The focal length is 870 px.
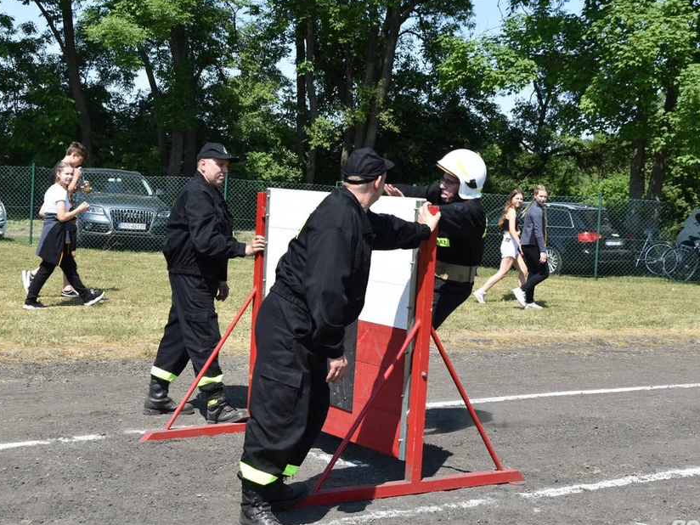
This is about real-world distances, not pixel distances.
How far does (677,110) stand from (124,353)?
619 inches

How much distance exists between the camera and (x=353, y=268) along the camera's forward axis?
4245mm

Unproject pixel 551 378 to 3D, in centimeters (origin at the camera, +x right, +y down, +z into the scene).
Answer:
(199, 114, 852)

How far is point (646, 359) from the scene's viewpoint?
984 centimetres

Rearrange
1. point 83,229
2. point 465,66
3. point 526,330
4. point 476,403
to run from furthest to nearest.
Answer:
point 465,66 > point 83,229 > point 526,330 > point 476,403

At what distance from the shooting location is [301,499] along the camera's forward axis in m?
4.81

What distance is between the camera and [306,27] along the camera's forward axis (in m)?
30.4

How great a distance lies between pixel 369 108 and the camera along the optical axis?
2954 cm

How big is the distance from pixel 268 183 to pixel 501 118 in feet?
38.0

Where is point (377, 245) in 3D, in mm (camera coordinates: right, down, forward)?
(147, -88, 4626)

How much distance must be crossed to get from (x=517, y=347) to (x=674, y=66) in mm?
13094

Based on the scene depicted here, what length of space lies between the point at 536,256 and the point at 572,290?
3791 mm

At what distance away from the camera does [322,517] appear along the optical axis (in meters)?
4.71

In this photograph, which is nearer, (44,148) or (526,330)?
(526,330)

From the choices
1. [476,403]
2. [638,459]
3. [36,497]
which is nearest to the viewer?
[36,497]

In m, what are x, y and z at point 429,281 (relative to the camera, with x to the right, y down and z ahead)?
(0.46, 0.11, 5.00)

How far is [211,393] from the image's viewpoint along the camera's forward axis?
6.32 m

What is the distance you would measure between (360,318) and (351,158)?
138 cm

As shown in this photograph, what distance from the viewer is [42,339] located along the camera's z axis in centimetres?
900

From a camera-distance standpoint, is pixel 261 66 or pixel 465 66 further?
pixel 261 66

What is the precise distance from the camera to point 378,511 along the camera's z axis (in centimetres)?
480

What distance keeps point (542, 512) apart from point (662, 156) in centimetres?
2057

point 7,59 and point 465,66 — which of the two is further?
point 7,59
